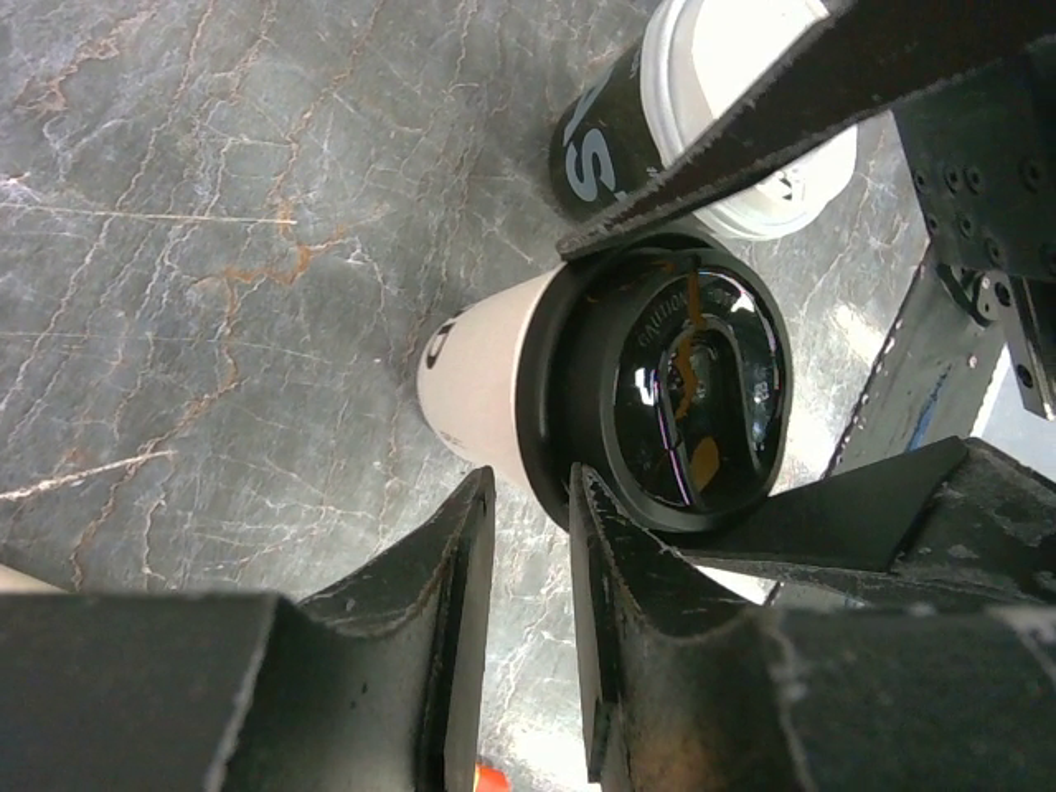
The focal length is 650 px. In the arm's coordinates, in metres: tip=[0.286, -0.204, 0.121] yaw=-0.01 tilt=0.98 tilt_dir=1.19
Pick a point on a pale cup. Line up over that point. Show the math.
Pale cup: pixel (479, 373)
Where the gripper would land: (520, 477)
Gap right in the picture ~ 0.001 m
Gap up in the picture ~ 0.025 m
Picture right, in the arm's axes = (cos(yaw), sin(yaw)) = (cos(-0.01), sin(-0.01)) = (1.000, -0.010)
Picture up, in the arm's axes = (-sin(yaw), cos(yaw)) = (0.010, 1.000)
Move = gap right * picture right + gap up * picture up = 0.001 * (1.000, -0.010) + 0.025 * (0.010, 1.000) = (0.001, 0.025) m
New position = tip + move = (0.286, -0.204) + (0.001, 0.025) = (0.287, -0.179) m
Distance to move = sqrt(0.001**2 + 0.025**2) = 0.025 m
Lined up before moving (within 0.02 m)? 0.025 >= 0.02, so no
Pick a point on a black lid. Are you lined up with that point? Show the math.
Black lid: pixel (687, 386)
Where the gripper would land: (520, 477)
Gap right in the picture ~ 0.041 m
Gap up in the picture ~ 0.020 m
Picture right, in the arm's axes = (cos(yaw), sin(yaw)) = (cos(-0.01), sin(-0.01)) = (1.000, -0.010)
Picture up, in the arm's axes = (-sin(yaw), cos(yaw)) = (0.010, 1.000)
Move = gap right * picture right + gap up * picture up = 0.041 * (1.000, -0.010) + 0.020 * (0.010, 1.000) = (0.041, 0.020) m
New position = tip + move = (0.286, -0.204) + (0.041, 0.020) = (0.327, -0.184) m
Distance to move = sqrt(0.041**2 + 0.020**2) = 0.046 m
Lined up (within 0.02 m)? 0.046 >= 0.02, so no
